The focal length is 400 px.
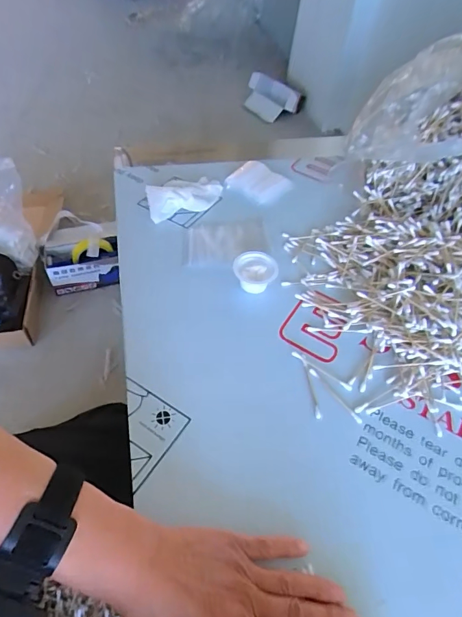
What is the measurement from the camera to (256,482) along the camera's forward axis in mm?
372

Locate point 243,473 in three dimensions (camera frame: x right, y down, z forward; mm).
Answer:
(12, 153, 376)

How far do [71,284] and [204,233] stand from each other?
0.61m

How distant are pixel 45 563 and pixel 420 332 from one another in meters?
0.41

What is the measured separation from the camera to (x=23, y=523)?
0.24 meters

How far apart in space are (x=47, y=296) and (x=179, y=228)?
59.8cm

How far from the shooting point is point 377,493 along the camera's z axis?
36.7cm

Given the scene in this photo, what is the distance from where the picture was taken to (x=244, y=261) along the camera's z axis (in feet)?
1.64

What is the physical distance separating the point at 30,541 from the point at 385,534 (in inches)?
10.97

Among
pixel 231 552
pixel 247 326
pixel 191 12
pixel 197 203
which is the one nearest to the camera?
pixel 231 552

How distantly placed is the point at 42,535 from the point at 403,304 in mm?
414

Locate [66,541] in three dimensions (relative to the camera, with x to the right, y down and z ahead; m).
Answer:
(-0.103, 0.146, 0.251)

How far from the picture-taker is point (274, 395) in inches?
16.34

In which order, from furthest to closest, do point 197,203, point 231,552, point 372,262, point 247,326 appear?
point 197,203 > point 372,262 > point 247,326 > point 231,552

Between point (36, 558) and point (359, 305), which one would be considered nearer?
point (36, 558)

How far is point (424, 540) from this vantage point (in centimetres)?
34.3

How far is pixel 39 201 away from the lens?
3.995 ft

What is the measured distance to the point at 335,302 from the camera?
0.50 metres

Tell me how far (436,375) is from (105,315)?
31.44 inches

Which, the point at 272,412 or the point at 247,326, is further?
the point at 247,326

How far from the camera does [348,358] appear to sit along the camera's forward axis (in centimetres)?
45.1

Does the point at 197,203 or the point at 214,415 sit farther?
the point at 197,203

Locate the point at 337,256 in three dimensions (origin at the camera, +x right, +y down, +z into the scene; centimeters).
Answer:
(14.3, -6.9, 53.9)
